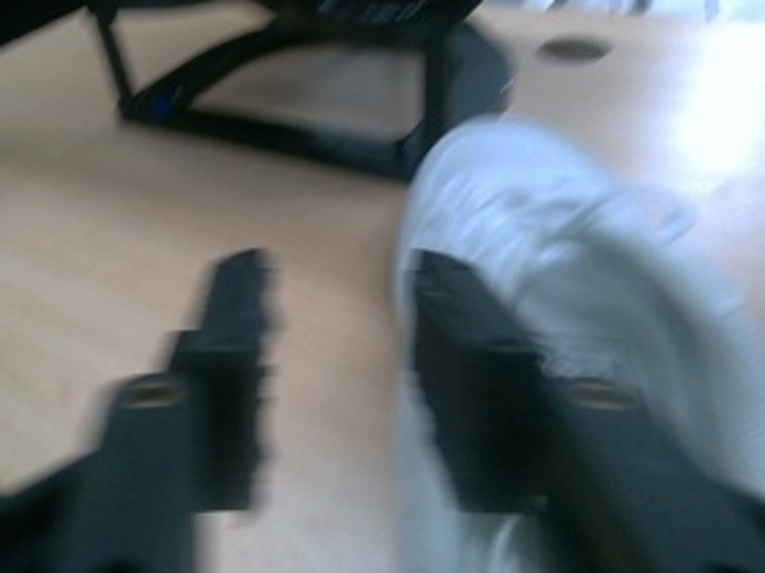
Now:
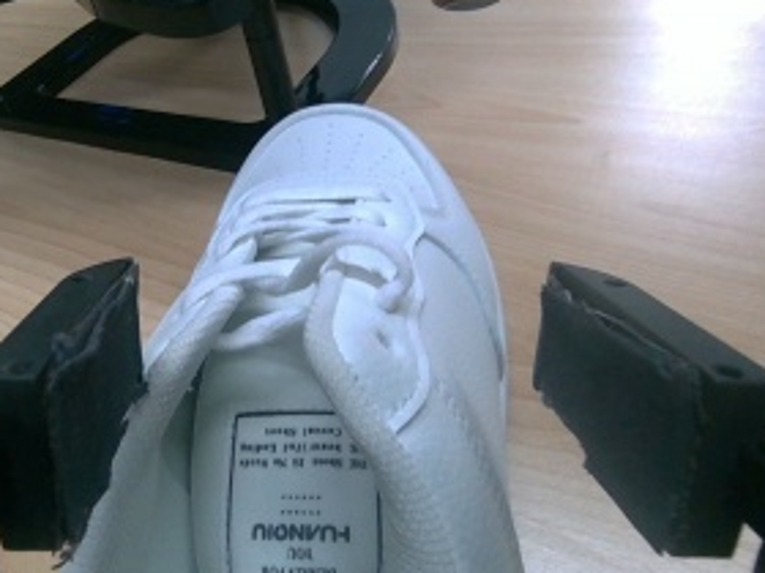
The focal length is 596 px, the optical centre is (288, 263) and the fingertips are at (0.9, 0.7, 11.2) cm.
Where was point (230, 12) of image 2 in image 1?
[414, 32]
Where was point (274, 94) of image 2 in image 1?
[437, 108]
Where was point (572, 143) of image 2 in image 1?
[691, 178]
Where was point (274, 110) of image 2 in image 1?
[433, 123]
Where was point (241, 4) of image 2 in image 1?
[423, 27]
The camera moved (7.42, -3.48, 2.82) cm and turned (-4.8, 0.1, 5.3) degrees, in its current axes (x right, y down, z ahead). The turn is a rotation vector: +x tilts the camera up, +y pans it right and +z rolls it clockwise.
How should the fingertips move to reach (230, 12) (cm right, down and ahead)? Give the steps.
Match in image 1: (414, 32)
Lens distortion: small
Without the rotation = (414, 32) rotated by (4.8, -0.1, -5.3) degrees = (393, -39)
Parallax in x = 393 − 230 = 163 px
Pixels from centre = 393 − 288 = 105 px
Depth = (focal length × move right − pixels from centre × move ahead) ÷ parallax = (596 × 7.42 − 105 × 2.82) ÷ 163 = (4422.32 − 296.1) ÷ 163 = 4126.22 ÷ 163 = 25.3 cm
Right of the camera ≈ -2.5 cm
Down from the camera ≈ -10.8 cm
From the fingertips = (right, down, depth) − fingertips = (-2.5, -10.8, 25.3) − (0.9, 0.7, 11.2) = (-3.4, -11.5, 14.1) cm
Between the fingers? no
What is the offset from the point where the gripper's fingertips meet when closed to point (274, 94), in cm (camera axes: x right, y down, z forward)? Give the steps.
Match in image 1: (437, 108)
Lens distortion: small
Without the rotation = (437, 108) rotated by (4.8, -0.1, -5.3) degrees = (422, 40)
Parallax in x = 422 − 274 = 148 px
Pixels from centre = 422 − 288 = 134 px
Depth = (focal length × move right − pixels from centre × move ahead) ÷ parallax = (596 × 7.42 − 134 × 2.82) ÷ 148 = (4422.32 − 377.88) ÷ 148 = 4044.44 ÷ 148 = 27.3 cm
Right of the camera = (x − centre x) × depth ÷ focal length = (274 − 288) × 27.3 ÷ 596 = -0.6 cm
Down from the camera = (y − centre y) × depth ÷ focal length = (94 − 263) × 27.3 ÷ 596 = -7.7 cm
From the fingertips = (right, down, depth) − fingertips = (-0.6, -7.7, 27.3) − (0.9, 0.7, 11.2) = (-1.5, -8.4, 16.1) cm
Between the fingers? no
